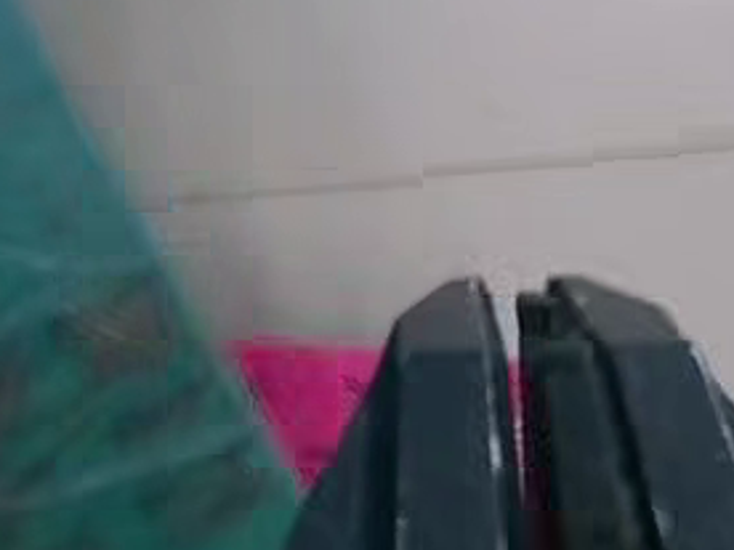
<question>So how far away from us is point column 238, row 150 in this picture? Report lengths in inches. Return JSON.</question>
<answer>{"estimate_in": 9.1}</answer>
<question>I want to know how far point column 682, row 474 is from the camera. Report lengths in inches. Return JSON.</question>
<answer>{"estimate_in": 2.6}</answer>
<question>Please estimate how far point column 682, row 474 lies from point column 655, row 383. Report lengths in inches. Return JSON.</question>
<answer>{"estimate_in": 0.3}</answer>
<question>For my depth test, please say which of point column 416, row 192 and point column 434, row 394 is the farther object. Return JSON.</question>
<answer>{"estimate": "point column 416, row 192"}</answer>
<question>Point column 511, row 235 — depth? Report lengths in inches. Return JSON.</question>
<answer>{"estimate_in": 9.2}</answer>
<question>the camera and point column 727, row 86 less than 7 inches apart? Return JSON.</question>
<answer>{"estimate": false}</answer>
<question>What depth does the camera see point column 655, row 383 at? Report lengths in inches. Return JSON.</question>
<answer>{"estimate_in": 2.8}</answer>
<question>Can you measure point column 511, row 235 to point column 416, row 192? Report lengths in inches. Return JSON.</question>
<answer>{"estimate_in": 0.9}</answer>
